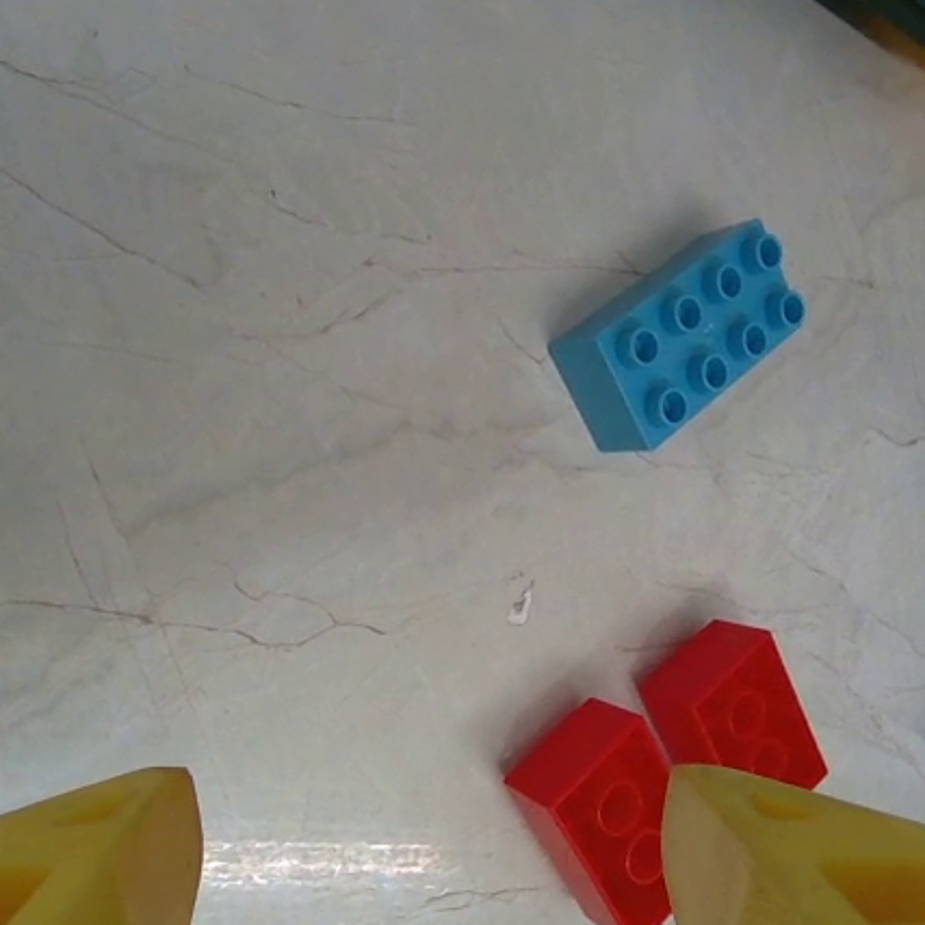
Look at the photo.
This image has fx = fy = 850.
> Would turning the camera to the right make the blue lego at [644, 365] drift toward the edge of the frame?
no
> To move the blue lego at [644, 365] away from the middle of the image, do I slide it right or left?
right
